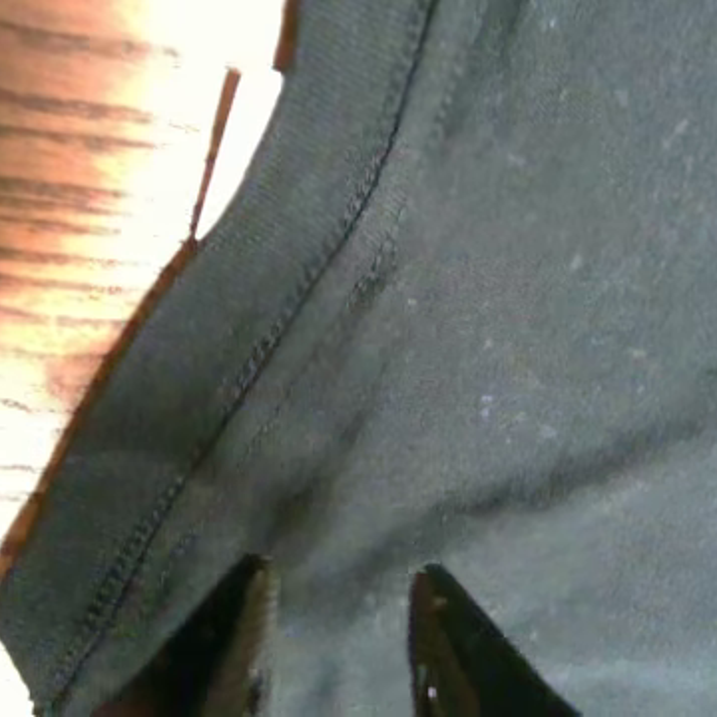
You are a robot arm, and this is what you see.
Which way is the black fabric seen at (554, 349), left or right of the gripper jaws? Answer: Right
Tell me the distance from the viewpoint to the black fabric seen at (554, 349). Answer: Around 127 mm
